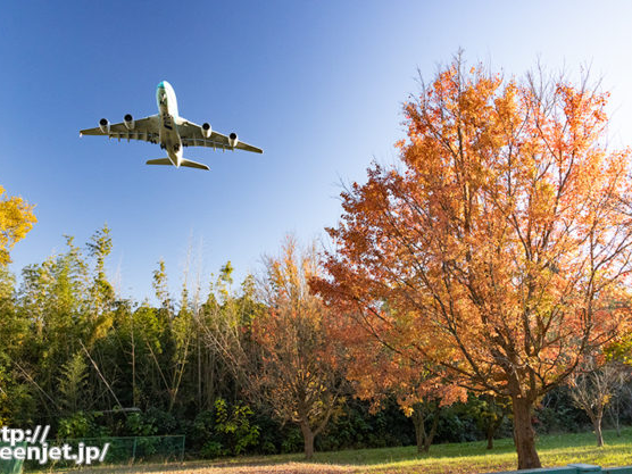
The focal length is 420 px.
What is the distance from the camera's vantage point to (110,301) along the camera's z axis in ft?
70.3

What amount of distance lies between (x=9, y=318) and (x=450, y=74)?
21.6m

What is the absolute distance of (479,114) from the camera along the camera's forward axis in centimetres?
738

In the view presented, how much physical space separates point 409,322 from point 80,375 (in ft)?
57.2

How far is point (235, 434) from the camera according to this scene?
18611 millimetres

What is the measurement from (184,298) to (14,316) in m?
7.73

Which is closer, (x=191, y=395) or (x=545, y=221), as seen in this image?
(x=545, y=221)

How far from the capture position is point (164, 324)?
69.5ft

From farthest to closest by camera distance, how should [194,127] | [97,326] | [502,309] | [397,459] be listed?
1. [97,326]
2. [194,127]
3. [397,459]
4. [502,309]

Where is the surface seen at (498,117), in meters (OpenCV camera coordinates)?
(3.12, -2.04, 7.21)

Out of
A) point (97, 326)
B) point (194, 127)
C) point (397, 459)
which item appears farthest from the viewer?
point (97, 326)

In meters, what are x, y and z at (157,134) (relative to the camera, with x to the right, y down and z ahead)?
(-6.22, -4.01, 16.43)

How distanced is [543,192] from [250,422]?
17.0m

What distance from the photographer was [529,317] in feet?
20.9

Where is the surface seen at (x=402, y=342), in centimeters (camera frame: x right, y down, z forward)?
(153, 186, 741)

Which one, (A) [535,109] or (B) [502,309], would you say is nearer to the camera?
(B) [502,309]

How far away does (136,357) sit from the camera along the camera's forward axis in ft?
66.2

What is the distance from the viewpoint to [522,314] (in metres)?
6.57

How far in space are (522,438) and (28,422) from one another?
1877 centimetres

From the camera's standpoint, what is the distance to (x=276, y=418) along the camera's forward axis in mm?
17721

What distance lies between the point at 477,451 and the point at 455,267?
1256 cm

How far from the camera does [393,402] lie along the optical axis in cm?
2064

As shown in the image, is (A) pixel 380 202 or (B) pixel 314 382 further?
(B) pixel 314 382
